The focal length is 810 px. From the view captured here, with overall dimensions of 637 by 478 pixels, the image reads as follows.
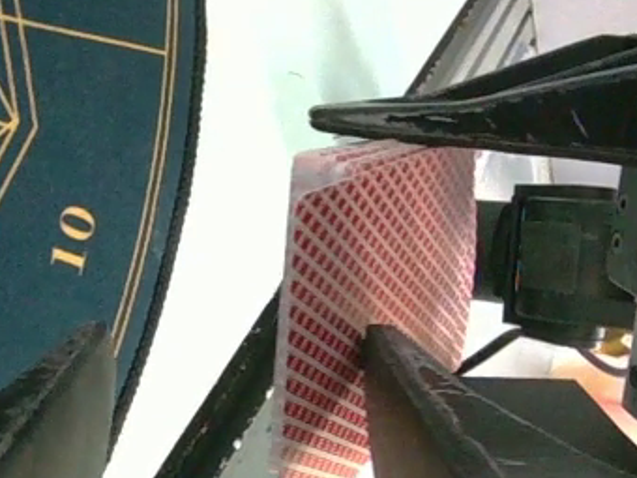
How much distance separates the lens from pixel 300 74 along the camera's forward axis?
1.348 feet

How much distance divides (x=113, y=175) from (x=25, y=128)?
44mm

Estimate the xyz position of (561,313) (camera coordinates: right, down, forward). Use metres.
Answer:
(0.129, 0.040, 0.446)

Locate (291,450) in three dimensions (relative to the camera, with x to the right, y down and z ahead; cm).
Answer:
(-0.5, 3.4, 13.0)

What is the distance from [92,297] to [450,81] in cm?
36.2

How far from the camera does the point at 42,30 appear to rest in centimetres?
25.8

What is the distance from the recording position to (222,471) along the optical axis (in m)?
0.38

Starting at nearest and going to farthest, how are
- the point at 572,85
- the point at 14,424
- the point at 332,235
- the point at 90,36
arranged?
the point at 14,424, the point at 332,235, the point at 572,85, the point at 90,36

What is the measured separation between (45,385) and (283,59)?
1.018 feet

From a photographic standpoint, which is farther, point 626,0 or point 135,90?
point 626,0

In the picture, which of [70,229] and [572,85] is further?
[70,229]

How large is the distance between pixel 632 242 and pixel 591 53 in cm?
4.6

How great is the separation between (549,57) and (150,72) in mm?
170

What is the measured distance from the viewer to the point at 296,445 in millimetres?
131

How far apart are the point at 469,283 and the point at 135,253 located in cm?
15.2

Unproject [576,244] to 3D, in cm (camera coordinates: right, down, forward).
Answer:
(13.5, 0.3, 44.1)

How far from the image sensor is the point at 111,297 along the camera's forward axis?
0.30m

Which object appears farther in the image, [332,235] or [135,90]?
[135,90]

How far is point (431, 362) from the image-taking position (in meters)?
0.12

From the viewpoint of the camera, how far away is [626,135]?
0.15 m

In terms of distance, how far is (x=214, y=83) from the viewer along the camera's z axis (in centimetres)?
34.7

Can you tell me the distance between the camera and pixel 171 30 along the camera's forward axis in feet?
1.03

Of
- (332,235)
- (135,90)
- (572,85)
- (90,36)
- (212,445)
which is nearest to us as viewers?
(332,235)
